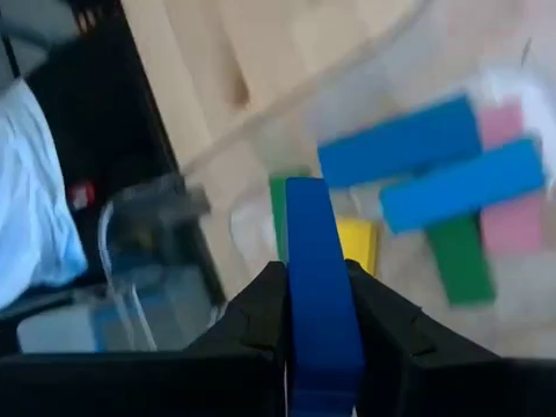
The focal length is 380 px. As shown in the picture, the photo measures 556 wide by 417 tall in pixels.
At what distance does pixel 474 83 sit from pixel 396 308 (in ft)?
0.592

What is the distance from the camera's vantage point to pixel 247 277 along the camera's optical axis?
12.03 inches

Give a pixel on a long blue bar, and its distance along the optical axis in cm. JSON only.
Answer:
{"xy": [315, 266], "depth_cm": 8.9}

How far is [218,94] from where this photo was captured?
298 millimetres

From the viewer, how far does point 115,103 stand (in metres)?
0.654

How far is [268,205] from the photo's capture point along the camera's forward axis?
0.940 ft

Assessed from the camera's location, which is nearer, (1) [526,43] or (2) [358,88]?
(1) [526,43]

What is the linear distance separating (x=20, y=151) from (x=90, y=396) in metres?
0.752

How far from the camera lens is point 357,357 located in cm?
6.8

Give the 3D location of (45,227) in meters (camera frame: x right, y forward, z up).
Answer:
(-0.413, 0.665, -0.034)

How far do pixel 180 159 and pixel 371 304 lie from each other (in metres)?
0.278

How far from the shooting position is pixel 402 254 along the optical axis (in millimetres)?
237

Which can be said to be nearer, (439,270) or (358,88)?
(439,270)

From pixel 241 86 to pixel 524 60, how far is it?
182 mm

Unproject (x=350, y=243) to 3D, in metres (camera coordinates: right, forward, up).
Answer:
(0.044, 0.229, -0.022)

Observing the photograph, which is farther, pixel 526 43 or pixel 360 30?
pixel 360 30

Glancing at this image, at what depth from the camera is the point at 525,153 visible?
17.0 cm

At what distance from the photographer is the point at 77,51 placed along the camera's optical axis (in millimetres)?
671
